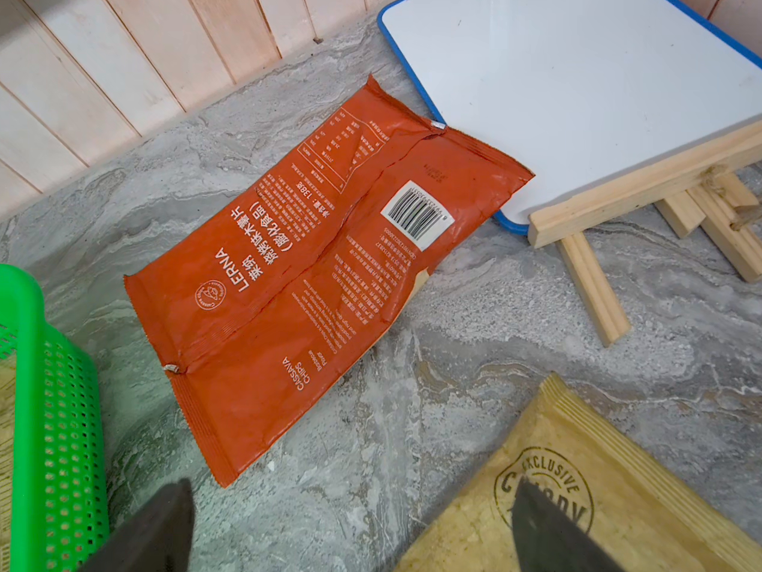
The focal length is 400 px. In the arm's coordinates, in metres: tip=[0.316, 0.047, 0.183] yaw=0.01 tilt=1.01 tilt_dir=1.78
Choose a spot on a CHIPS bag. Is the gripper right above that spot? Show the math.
CHIPS bag: pixel (646, 526)
Going straight down, the gripper lands at: (437, 513)
Error right in the picture ~ 0.101 m
Error up in the picture ~ -0.005 m
Picture right, in the arm's axes = (cos(yaw), sin(yaw)) = (cos(0.01), sin(0.01)) = (1.000, 0.010)
Picture up, in the arm's axes = (-sin(yaw), cos(yaw)) = (-0.010, 1.000)
Move = error right * picture right + error up * picture up = 0.101 * (1.000, 0.010) + (-0.005) * (-0.010, 1.000) = (0.101, -0.004) m
Target = tip + move = (0.316, 0.047) + (0.101, -0.004) = (0.417, 0.043) m
Distance to move = sqrt(0.101**2 + (-0.004)**2) = 0.101 m
Lined up (within 0.02 m)? 0.101 >= 0.02, so no
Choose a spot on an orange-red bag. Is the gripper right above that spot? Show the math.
Orange-red bag: pixel (316, 268)
Going straight down, the gripper lands at: (437, 513)
Error right in the picture ~ -0.081 m
Error up in the picture ~ 0.163 m
Picture right, in the arm's axes = (cos(yaw), sin(yaw)) = (cos(0.01), sin(0.01)) = (1.000, 0.010)
Picture up, in the arm's axes = (-sin(yaw), cos(yaw)) = (-0.010, 1.000)
Move = error right * picture right + error up * picture up = -0.081 * (1.000, 0.010) + 0.163 * (-0.010, 1.000) = (-0.083, 0.162) m
Target = tip + move = (0.316, 0.047) + (-0.083, 0.162) = (0.233, 0.209) m
Distance to move = sqrt((-0.083)**2 + 0.162**2) = 0.182 m
Lined up (within 0.02 m)? 0.182 >= 0.02, so no
